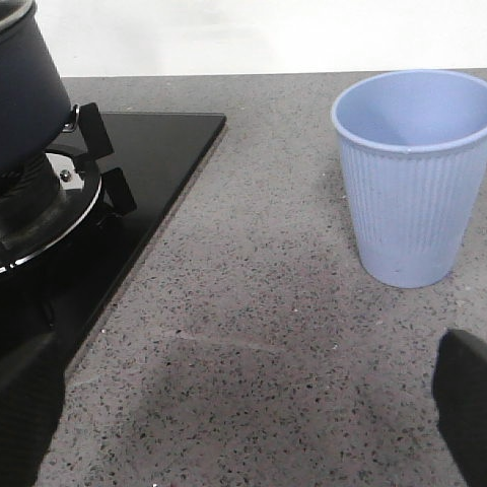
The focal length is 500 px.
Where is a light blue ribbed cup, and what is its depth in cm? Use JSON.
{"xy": [417, 172], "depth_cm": 23.2}
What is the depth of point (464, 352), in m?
0.10
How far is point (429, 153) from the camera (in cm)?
22.3
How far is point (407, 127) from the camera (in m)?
0.29
